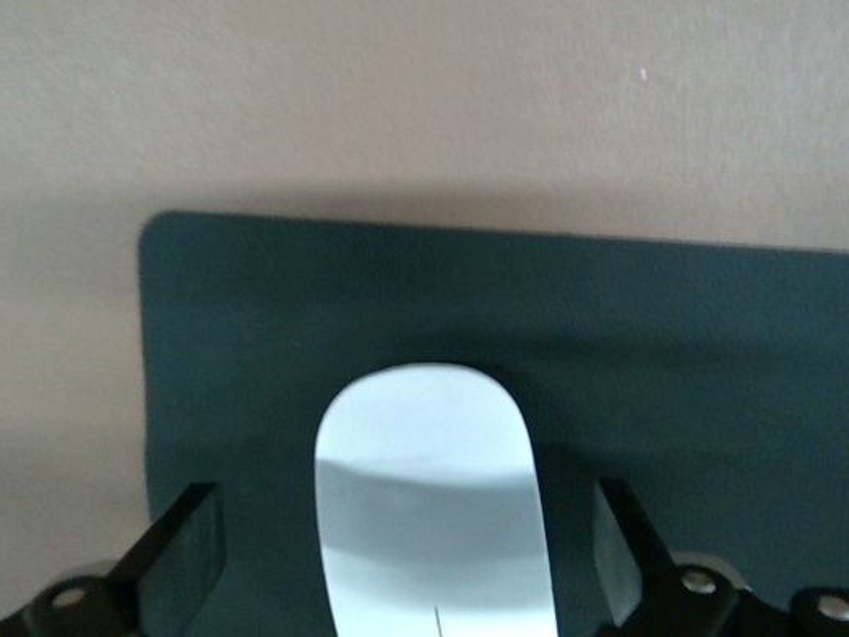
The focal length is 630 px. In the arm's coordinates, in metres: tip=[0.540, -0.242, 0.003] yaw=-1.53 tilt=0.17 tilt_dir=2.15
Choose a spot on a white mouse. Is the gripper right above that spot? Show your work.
White mouse: pixel (432, 509)
Going straight down, the gripper lands at: (412, 492)
Offset right in the picture ~ 0.007 m
Offset up in the picture ~ 0.000 m
Picture right, in the arm's axes = (cos(yaw), sin(yaw)) = (cos(-1.53), sin(-1.53)) = (0.041, -0.999)
Picture up, in the arm's axes = (-sin(yaw), cos(yaw)) = (0.999, 0.041)
Move = offset right * picture right + offset up * picture up = 0.007 * (0.041, -0.999) + 0.000 * (0.999, 0.041) = (0.000, -0.007) m
Goal = tip + move = (0.540, -0.242) + (0.000, -0.007) = (0.540, -0.249) m
Length of the move = sqrt(0.000**2 + (-0.007)**2) = 0.007 m
Lined up (within 0.02 m)? 0.007 < 0.02, so yes
